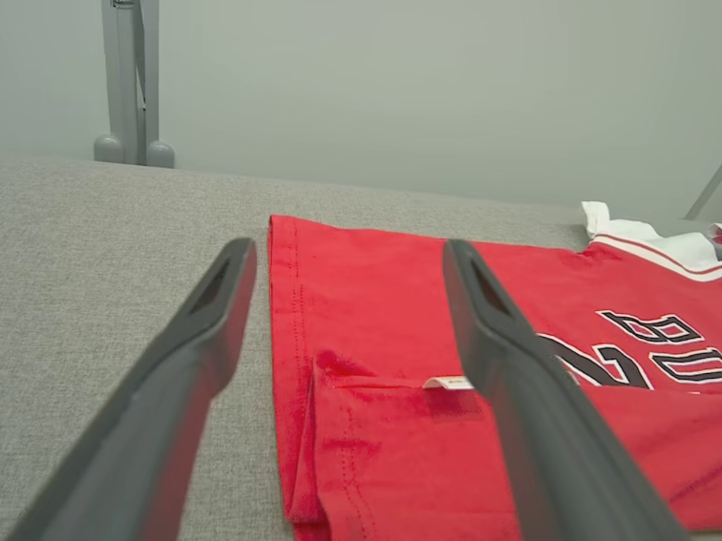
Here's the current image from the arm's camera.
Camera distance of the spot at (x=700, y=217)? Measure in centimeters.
86.3 centimeters

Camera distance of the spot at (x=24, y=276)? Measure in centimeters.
23.5 centimeters

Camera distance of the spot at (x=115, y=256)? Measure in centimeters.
26.2 centimeters

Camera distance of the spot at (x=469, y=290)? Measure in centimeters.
8.7 centimeters

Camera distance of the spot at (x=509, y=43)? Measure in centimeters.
61.4 centimeters

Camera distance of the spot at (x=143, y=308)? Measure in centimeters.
23.6 centimeters

